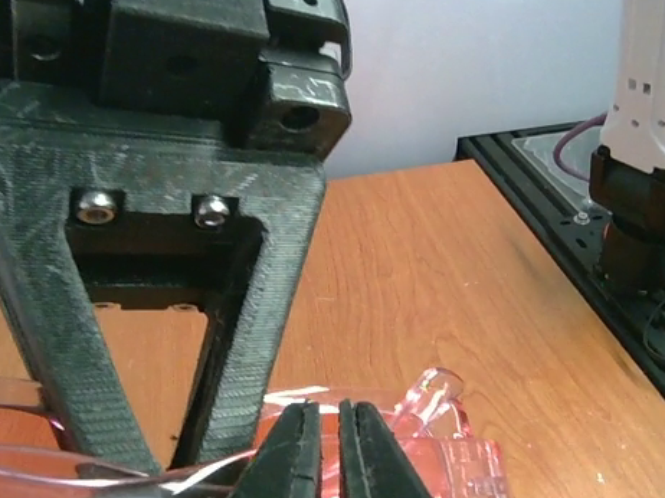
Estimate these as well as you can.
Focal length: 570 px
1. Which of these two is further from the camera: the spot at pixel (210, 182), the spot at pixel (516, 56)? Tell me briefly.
The spot at pixel (516, 56) is further away.
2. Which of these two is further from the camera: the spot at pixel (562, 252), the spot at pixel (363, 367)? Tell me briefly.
The spot at pixel (562, 252) is further away.
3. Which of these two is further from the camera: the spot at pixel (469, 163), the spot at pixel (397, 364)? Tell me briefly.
The spot at pixel (469, 163) is further away.
